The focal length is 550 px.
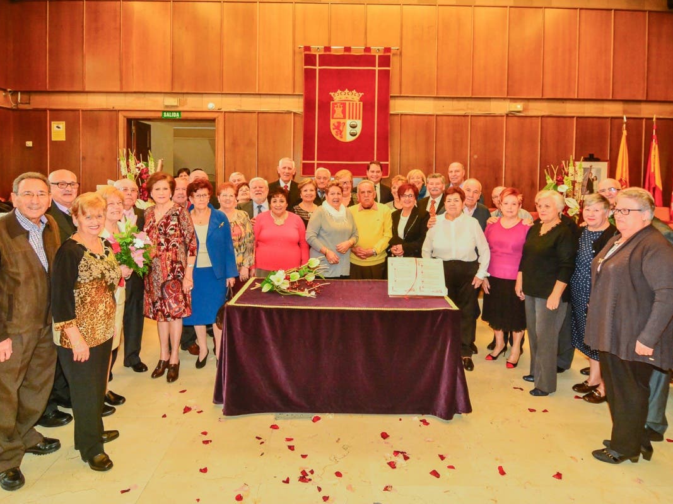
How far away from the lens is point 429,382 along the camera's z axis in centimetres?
381

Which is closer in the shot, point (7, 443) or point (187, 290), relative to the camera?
point (7, 443)

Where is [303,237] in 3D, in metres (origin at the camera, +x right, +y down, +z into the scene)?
(-0.31, -0.14, 5.13)

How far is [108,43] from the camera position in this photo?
1011 cm

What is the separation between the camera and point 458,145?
1030 centimetres

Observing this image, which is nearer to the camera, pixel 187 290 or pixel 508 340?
pixel 187 290

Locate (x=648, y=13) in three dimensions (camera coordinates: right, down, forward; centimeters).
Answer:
(586, -448, 1016)

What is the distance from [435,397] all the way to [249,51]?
819 cm

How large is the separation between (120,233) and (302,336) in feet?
4.67

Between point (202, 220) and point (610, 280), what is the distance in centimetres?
315

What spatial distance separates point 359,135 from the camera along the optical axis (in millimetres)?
10035

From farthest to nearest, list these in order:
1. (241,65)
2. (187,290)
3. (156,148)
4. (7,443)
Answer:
(156,148)
(241,65)
(187,290)
(7,443)

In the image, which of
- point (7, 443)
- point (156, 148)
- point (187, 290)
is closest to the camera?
point (7, 443)

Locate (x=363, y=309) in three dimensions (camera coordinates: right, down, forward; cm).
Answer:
(19, 39, 371)

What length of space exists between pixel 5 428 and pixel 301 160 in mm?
7823

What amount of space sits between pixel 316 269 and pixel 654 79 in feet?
29.2

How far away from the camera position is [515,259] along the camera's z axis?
4.80m

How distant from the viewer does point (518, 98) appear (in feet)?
33.5

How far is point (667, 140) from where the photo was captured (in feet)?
33.8

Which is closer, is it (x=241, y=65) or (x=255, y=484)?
(x=255, y=484)

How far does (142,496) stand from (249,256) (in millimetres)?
2659

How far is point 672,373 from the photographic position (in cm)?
363

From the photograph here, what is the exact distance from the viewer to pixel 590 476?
307 centimetres
